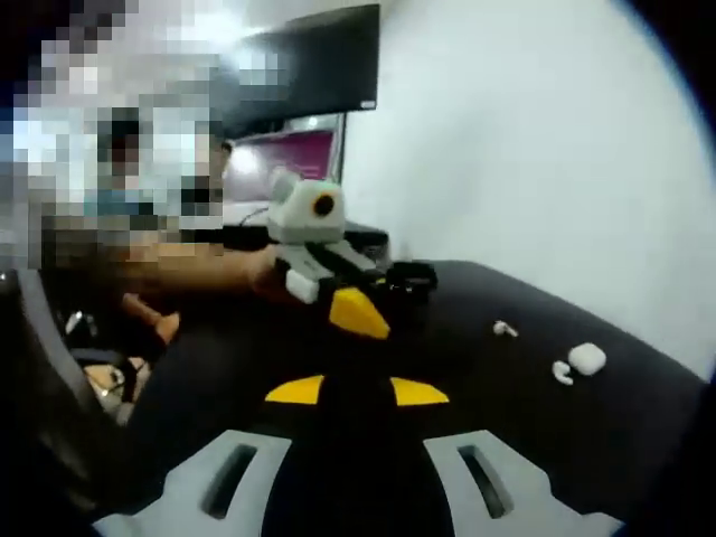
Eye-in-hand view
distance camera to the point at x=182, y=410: 4 inches
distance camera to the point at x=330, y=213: 9 inches
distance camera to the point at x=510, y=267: 22 inches
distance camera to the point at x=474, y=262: 27 inches
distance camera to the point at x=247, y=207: 23 inches
